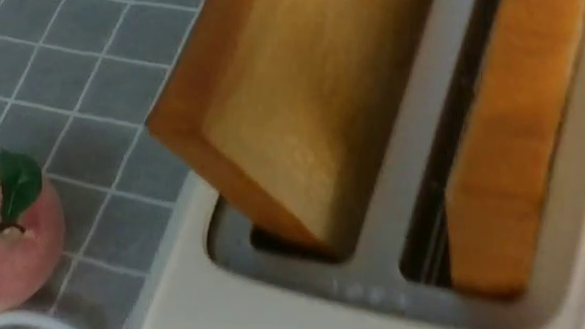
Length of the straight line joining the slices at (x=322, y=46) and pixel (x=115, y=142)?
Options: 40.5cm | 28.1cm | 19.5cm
28.1cm
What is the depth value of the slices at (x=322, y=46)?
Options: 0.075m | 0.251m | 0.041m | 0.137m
0.251m
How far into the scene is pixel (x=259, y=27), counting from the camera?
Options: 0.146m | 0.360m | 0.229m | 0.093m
0.229m
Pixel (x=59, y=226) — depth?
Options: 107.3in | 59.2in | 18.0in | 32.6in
18.0in
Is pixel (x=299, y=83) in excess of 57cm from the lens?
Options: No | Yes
No
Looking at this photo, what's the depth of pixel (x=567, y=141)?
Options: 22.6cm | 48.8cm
22.6cm
